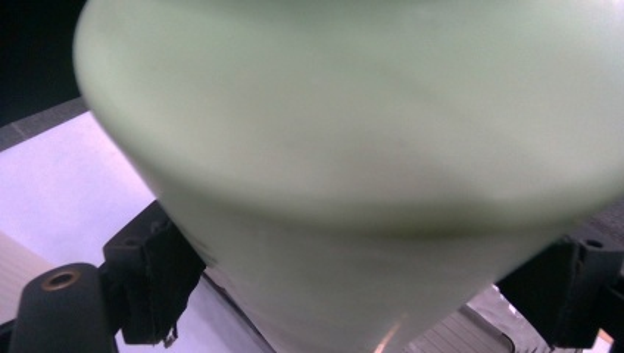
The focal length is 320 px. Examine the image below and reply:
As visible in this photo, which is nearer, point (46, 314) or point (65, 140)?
point (46, 314)

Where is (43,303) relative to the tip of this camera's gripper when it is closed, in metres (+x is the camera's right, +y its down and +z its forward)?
(-0.056, 0.016, -0.056)

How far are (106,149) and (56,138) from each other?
0.06 metres

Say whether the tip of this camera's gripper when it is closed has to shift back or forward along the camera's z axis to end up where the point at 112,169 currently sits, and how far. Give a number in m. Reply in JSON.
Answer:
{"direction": "forward", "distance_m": 0.241}

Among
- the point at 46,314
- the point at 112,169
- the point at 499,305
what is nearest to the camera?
the point at 46,314

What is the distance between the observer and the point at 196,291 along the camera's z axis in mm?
280

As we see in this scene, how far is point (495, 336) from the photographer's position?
27.0cm

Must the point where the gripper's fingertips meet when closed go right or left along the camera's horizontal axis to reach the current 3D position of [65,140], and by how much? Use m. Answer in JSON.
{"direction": "left", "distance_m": 0.299}

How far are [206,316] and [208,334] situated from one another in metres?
0.01

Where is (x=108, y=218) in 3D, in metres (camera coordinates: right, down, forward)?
(-0.203, 0.042, 0.317)

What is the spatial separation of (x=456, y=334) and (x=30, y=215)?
1.362 feet

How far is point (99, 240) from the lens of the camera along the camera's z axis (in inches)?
11.91

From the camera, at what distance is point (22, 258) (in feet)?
0.79

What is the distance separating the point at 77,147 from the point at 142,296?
387 mm

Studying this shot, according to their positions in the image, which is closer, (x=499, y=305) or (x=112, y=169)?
(x=499, y=305)

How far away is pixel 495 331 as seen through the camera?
0.27m

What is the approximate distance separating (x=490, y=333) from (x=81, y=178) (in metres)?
0.43

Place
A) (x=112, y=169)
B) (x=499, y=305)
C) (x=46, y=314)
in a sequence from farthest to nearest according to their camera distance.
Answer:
(x=112, y=169) → (x=499, y=305) → (x=46, y=314)

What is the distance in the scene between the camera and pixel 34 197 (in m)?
0.33

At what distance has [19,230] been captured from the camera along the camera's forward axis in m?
0.30

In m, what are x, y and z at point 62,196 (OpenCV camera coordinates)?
(-0.258, 0.021, 0.329)

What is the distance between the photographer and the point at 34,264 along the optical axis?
25.0 cm

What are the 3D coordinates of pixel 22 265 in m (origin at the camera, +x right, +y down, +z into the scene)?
(-0.217, 0.067, 0.239)

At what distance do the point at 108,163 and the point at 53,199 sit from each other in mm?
61

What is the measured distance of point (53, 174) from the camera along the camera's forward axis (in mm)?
345

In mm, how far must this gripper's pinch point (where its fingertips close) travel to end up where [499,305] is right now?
226

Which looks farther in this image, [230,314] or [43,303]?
[230,314]
